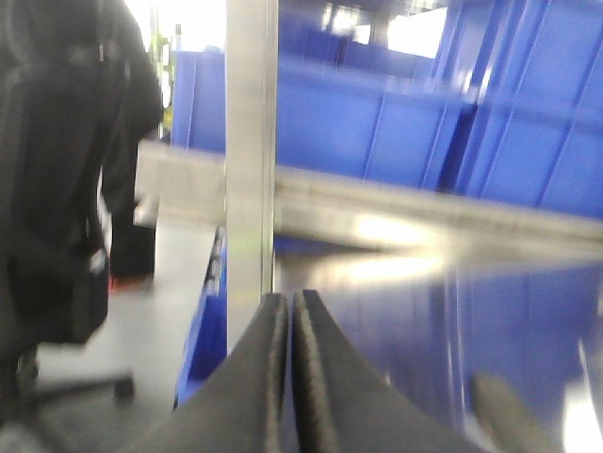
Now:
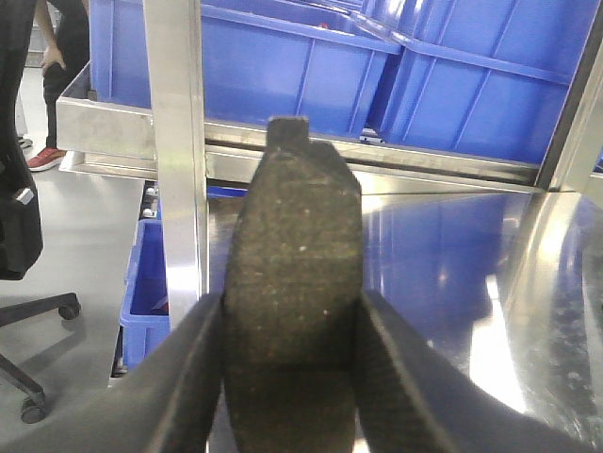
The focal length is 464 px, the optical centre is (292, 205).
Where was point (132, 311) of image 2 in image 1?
[190, 381]
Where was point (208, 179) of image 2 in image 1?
[275, 233]
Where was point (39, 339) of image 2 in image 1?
[92, 420]
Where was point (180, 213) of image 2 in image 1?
[247, 265]
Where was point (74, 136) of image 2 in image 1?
[151, 185]
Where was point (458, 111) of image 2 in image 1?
[540, 170]
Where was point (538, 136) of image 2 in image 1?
out of view
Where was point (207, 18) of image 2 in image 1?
[281, 80]
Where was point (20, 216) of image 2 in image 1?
[89, 285]
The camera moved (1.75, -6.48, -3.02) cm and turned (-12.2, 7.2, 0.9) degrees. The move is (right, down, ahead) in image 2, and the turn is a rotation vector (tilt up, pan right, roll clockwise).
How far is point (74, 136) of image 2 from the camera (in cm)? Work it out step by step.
Same point in image 1: (151, 185)
Lens distortion: small
Without the rotation = (151, 185) rotated by (12.2, -7.2, -0.9) degrees = (77, 83)
Shift in y = 83 − 136 = -53 px
Pixels from centre = 83 − 205 = -122 px
Depth = (focal length × move down − pixels from centre × move ahead) / shift = (464 × (-6.48) − (-122) × (-3.02)) / (-53) = (-3006.72 − 368.44) / (-53) = -3375.16 / (-53) = 63.7 cm
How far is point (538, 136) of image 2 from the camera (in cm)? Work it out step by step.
Same point in image 1: out of view, so can't triangulate
Estimated depth ≈ 84.3 cm
